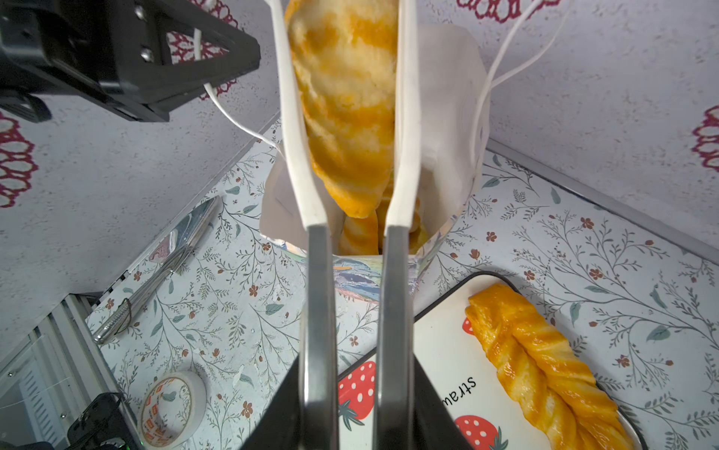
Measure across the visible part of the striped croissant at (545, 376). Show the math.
True span: about 8.8 cm
Opposite edges: (515, 400), (574, 355)
Apparent span = sqrt((574 - 515)^2 + (400 - 355)^2) = 74 px
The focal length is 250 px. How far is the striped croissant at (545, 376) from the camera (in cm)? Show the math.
Depth = focal length * true span / apparent span = 250 * 8.8 / 74 = 29.7 cm
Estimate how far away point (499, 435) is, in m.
0.319
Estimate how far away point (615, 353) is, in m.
0.335
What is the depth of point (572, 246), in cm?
39.0
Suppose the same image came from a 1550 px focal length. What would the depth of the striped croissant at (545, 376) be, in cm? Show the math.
Depth = focal length * true span / apparent span = 1550 * 8.8 / 74 = 184.3 cm
